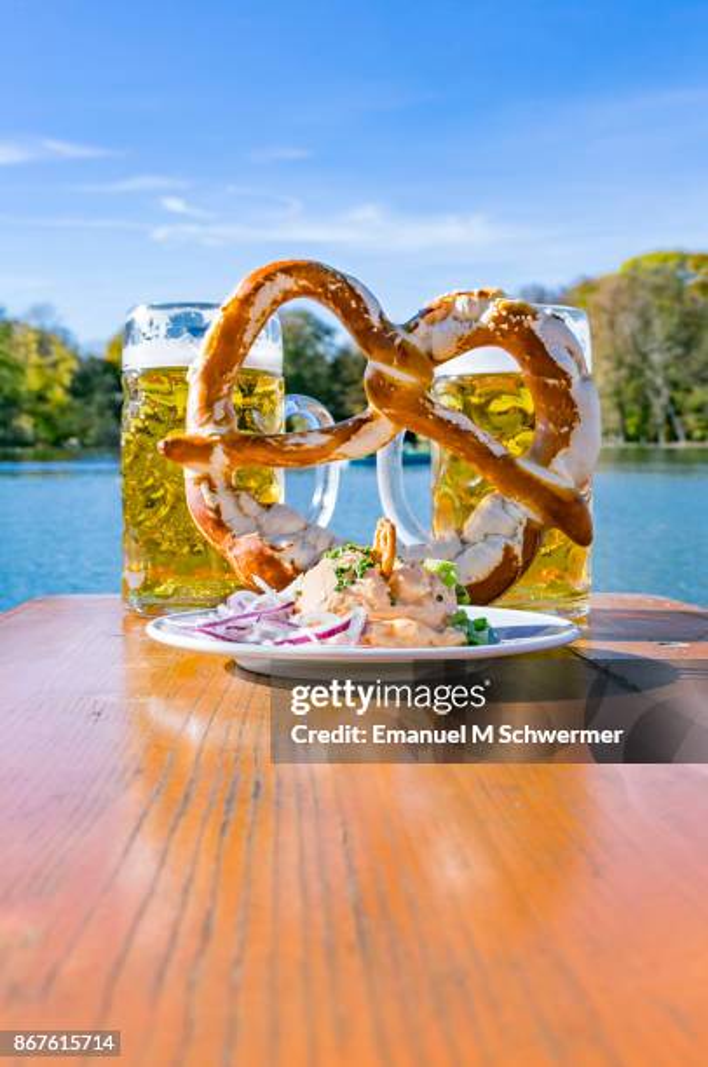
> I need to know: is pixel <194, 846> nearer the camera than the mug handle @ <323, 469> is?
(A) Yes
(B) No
(A)
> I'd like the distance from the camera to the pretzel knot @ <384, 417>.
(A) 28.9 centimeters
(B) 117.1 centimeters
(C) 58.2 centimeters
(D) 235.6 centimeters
(B)
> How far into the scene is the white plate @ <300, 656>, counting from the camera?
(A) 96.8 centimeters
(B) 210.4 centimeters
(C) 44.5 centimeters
(A)
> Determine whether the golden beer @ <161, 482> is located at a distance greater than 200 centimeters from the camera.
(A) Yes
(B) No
(B)
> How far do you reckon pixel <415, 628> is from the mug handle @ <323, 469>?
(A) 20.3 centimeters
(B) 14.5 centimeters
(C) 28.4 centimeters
(C)
